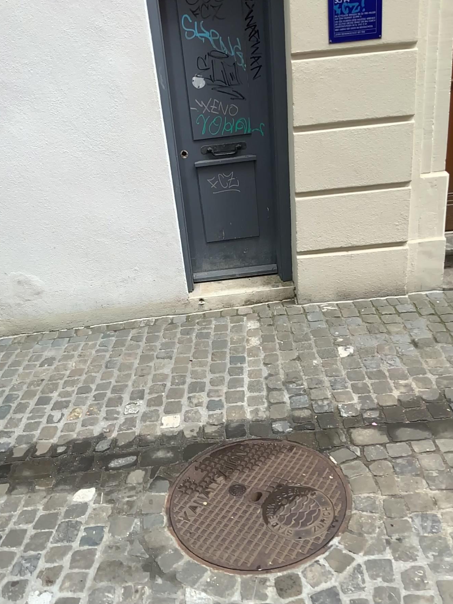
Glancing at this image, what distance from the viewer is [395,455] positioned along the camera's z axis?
2.24m

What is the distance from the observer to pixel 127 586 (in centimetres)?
181

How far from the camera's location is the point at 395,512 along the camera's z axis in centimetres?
196

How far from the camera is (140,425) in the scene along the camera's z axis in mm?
2643

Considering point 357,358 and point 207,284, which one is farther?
point 207,284

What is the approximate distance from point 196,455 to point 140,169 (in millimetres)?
1696

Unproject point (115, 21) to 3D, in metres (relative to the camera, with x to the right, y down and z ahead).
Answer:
(-0.59, -1.49, 2.82)

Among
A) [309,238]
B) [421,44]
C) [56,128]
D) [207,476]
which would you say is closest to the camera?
[207,476]

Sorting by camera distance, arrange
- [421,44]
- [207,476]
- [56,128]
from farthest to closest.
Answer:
[56,128], [421,44], [207,476]

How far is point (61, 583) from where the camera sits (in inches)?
72.7

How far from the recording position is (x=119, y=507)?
2.15 m

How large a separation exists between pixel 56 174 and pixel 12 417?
141 cm

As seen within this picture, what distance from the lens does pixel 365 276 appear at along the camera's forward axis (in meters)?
3.43

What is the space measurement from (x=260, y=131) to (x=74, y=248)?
1.38m

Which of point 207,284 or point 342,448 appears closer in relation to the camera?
point 342,448

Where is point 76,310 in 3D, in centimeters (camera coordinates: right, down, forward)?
(-99, 5, 356)

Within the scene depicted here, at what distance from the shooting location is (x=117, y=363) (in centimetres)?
313

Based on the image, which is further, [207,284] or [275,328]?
[207,284]

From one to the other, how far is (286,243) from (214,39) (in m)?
1.34

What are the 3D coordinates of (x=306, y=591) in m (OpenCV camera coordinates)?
(0.25, 0.91, 1.71)

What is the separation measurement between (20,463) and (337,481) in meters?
1.43

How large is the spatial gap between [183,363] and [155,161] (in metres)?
1.19

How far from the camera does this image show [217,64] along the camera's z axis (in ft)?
10.3
